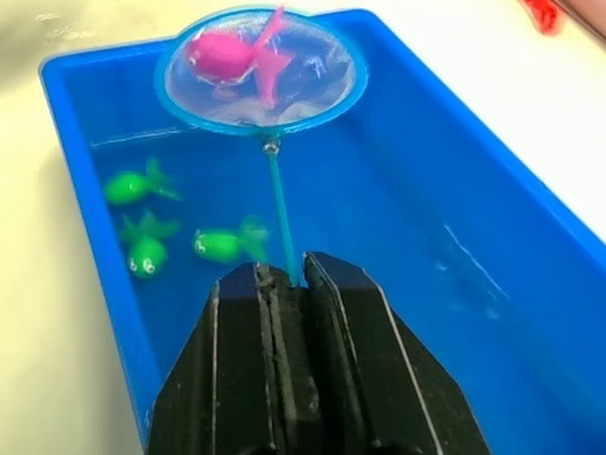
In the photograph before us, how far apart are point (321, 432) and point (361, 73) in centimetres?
15.5

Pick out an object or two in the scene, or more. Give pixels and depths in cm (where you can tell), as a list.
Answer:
- pink fish [234,58]: 19.4 cm
- net [261,72]

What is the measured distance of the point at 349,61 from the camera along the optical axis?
196 mm

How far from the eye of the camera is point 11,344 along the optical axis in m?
0.247

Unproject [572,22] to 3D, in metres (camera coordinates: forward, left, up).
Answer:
(0.537, -0.261, 0.199)

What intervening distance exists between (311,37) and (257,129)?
4.9 cm

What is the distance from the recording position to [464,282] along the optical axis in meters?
0.290

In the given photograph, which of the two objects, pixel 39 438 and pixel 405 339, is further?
pixel 39 438

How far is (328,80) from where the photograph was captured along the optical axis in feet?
0.632

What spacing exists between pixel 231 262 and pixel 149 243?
0.042 meters

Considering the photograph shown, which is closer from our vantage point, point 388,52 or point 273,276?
point 273,276

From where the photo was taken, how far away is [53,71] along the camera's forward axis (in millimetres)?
251

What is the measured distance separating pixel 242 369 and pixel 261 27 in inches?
6.79

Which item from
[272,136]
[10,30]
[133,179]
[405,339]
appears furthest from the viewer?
[10,30]

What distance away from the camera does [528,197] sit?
10.32 inches

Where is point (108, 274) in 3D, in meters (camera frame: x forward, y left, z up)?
(0.195, 0.074, -0.018)

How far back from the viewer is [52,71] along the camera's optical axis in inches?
9.89

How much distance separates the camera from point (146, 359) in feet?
0.567
